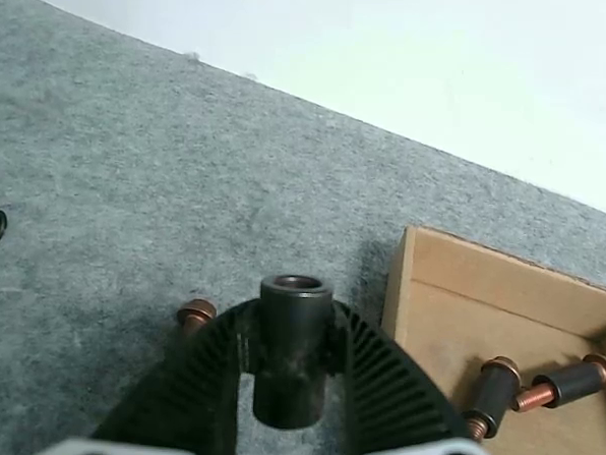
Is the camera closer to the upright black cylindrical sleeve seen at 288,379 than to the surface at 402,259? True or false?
True.
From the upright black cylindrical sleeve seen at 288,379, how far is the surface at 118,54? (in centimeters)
41.9 centimeters.
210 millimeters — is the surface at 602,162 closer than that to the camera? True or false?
False.
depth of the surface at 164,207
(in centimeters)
29.8 centimeters.
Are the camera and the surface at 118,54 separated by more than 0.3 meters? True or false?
True.
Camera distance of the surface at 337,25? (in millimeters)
413 millimeters.
